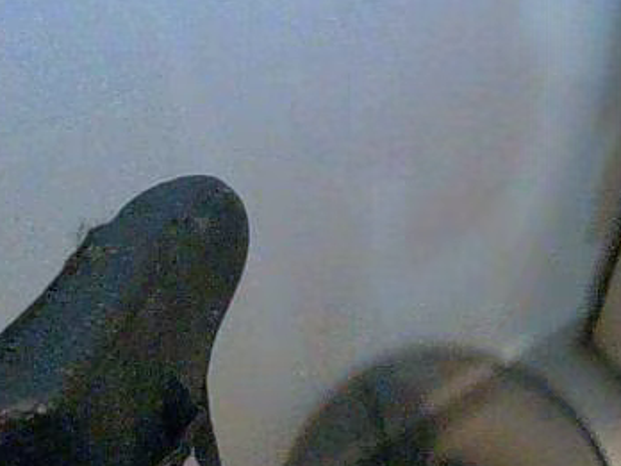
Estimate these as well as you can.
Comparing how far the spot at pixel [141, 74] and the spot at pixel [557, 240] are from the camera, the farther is the spot at pixel [557, 240].
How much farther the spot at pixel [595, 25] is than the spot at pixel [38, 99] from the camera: 6 inches.
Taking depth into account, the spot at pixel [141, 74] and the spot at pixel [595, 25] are 11 inches apart.
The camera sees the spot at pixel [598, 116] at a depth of 21 inches.
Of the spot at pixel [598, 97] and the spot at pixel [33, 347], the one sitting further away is the spot at pixel [598, 97].
